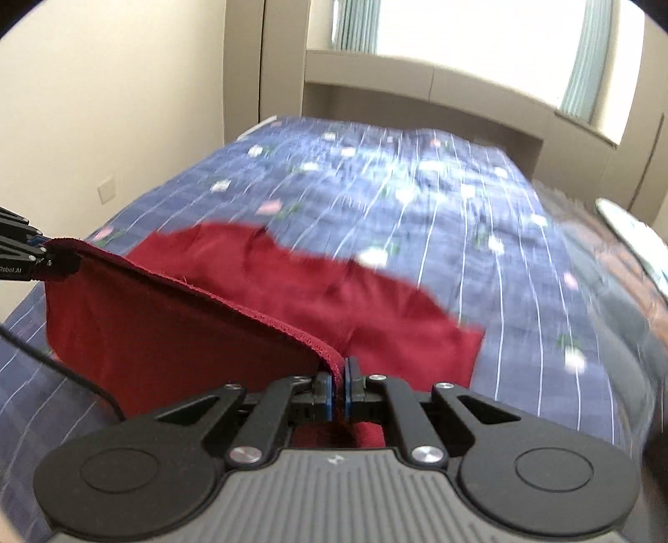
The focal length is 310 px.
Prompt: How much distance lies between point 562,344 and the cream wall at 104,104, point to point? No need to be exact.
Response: The distance of point 562,344 from the cream wall at 104,104 is about 1.66 meters.

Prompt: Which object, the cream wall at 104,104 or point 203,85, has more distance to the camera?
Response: Between point 203,85 and the cream wall at 104,104, the one that lies farther from the camera is point 203,85.

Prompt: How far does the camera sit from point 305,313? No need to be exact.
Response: Point 305,313 appears at a camera distance of 0.37 meters.

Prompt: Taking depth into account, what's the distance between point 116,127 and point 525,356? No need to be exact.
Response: Measured in 3D, the distance from point 116,127 to point 525,356 is 1.61 meters.

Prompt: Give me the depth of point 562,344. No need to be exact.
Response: In this image, the depth of point 562,344 is roughly 0.38 meters.

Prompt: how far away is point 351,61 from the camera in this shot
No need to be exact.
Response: From the viewpoint of this photo, point 351,61 is 1.32 meters away.

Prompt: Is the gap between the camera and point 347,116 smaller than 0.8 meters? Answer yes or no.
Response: no

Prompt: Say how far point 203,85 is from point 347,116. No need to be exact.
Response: Going straight from point 203,85 to point 347,116 covers 0.96 meters.

